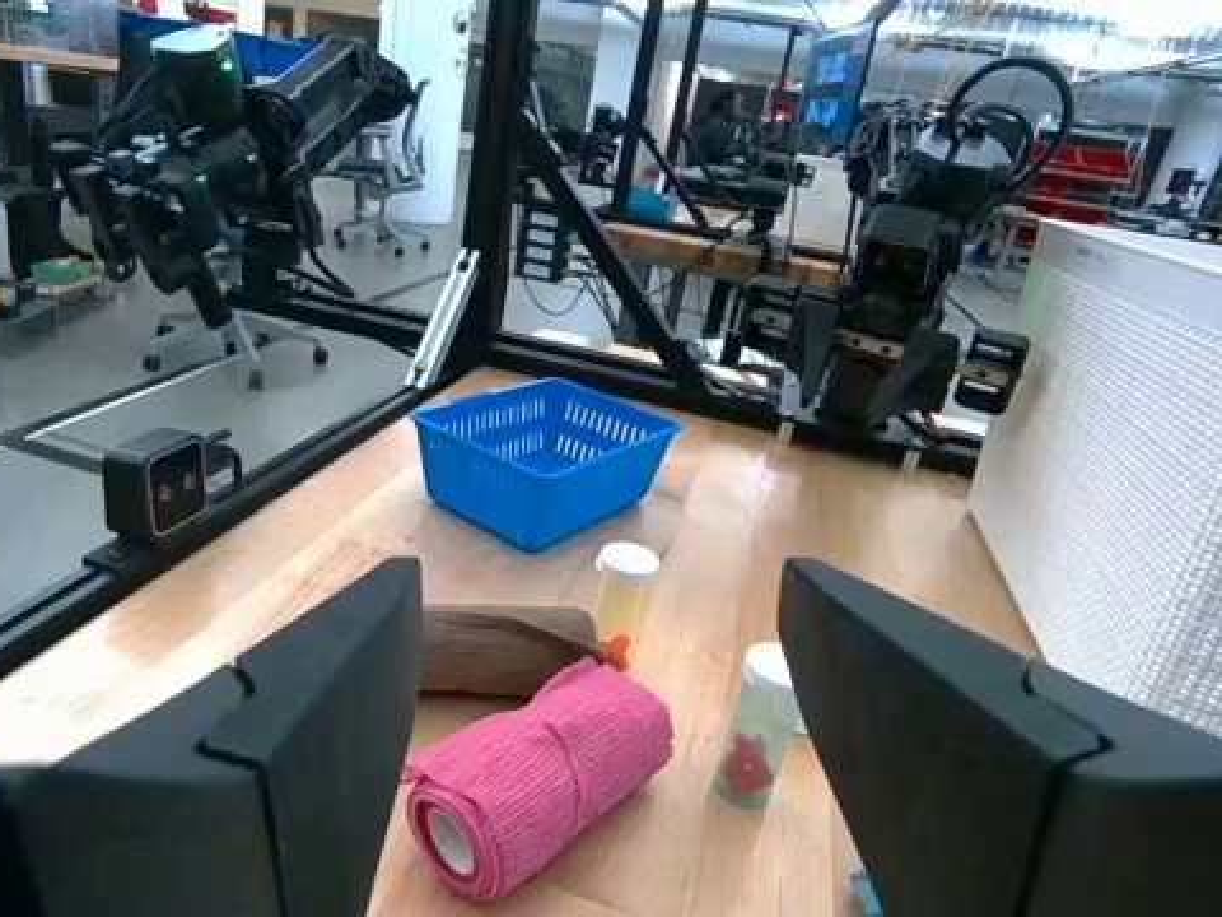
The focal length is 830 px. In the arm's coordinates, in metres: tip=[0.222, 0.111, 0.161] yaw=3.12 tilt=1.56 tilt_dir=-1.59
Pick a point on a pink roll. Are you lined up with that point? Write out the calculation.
Pink roll: at (538, 762)
Where the gripper would land if lowered straight down: below the image
Error right in the image ~ 0.007 m
Error up in the image ~ 0.113 m
Image right, in the arm's axes = (cos(yaw), sin(yaw)) = (cos(3.12), sin(3.12)) = (-1.000, 0.022)
Image up, in the arm's axes = (-sin(yaw), cos(yaw)) = (-0.022, -1.000)
Move = error right * image right + error up * image up = 0.007 * (-1.000, 0.022) + 0.113 * (-0.022, -1.000) = (-0.009, -0.113) m
Goal = tip + move = (0.222, 0.111) + (-0.009, -0.113) = (0.213, -0.002) m
Length of the move = sqrt((-0.009)**2 + (-0.113)**2) = 0.113 m
Lined up (within 0.02 m)? 0.113 >= 0.02, so no
